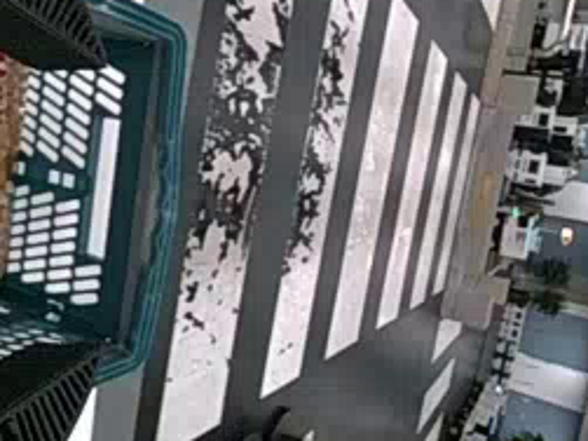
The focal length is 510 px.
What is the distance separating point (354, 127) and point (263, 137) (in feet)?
3.03

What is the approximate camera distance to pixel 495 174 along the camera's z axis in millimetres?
6968

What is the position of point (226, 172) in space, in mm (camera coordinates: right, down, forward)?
(-249, -178, 1864)

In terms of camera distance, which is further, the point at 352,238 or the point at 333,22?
the point at 352,238

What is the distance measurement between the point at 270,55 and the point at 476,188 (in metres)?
5.06

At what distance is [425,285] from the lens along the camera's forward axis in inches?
205.56

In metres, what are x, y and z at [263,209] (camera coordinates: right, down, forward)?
(-0.128, -0.046, 2.148)

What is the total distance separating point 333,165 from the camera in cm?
268.9

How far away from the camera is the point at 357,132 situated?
9.415ft

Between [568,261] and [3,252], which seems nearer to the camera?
[3,252]

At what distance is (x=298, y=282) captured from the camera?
102.35 inches

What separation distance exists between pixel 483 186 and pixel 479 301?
1.49m

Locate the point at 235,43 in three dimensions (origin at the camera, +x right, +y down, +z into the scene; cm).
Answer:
(-20.5, -62.2, 176.2)

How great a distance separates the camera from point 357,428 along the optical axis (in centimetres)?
408.9

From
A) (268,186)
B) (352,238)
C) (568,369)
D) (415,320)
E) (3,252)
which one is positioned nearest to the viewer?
(3,252)

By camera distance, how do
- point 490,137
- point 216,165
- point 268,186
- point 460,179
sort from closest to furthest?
point 216,165 → point 268,186 → point 460,179 → point 490,137

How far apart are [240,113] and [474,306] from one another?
5.24 meters

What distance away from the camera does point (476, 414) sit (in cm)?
992.6

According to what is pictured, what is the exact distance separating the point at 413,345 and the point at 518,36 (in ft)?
14.12

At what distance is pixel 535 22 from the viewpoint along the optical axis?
757.4 cm

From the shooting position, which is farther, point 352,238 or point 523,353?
point 523,353

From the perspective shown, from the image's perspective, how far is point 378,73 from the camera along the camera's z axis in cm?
296.9

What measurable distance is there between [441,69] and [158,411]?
11.293 feet
